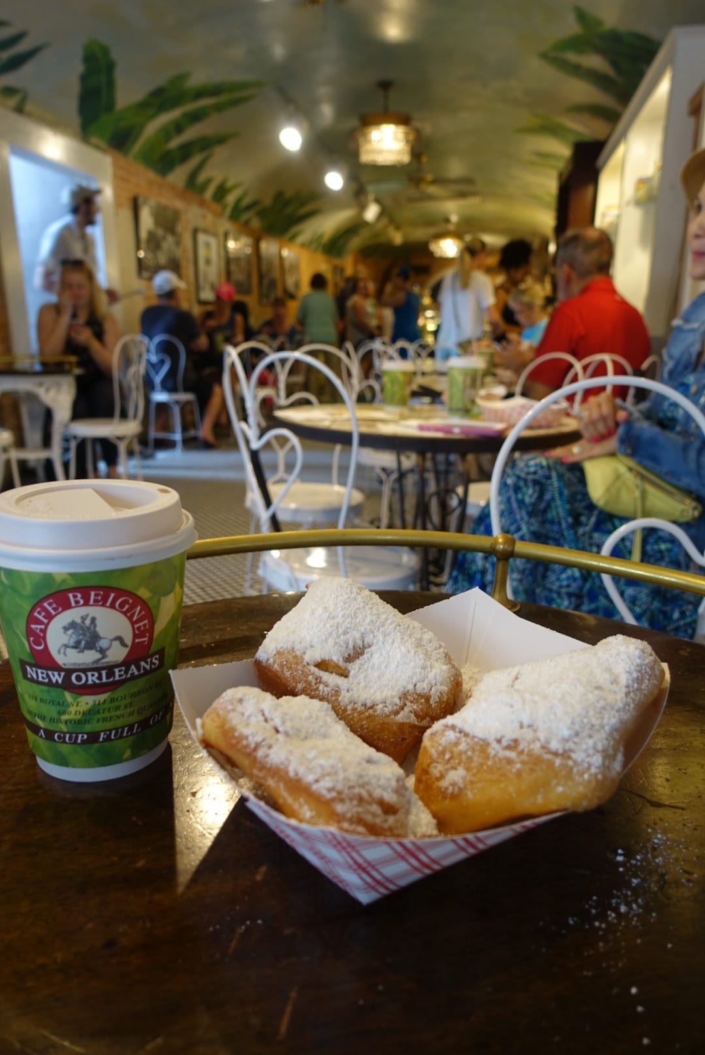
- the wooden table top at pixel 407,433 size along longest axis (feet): 2.3
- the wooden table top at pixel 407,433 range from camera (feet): 6.6
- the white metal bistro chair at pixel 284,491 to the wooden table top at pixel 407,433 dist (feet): 1.0
